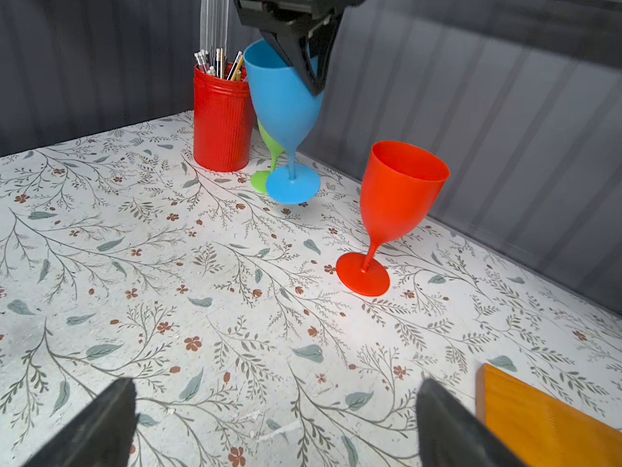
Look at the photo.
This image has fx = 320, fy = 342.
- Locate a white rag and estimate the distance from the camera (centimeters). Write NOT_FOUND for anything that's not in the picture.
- NOT_FOUND
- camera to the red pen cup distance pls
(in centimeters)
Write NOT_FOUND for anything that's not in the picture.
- The depth is 51.4 centimetres.
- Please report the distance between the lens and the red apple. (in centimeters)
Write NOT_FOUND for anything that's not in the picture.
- NOT_FOUND
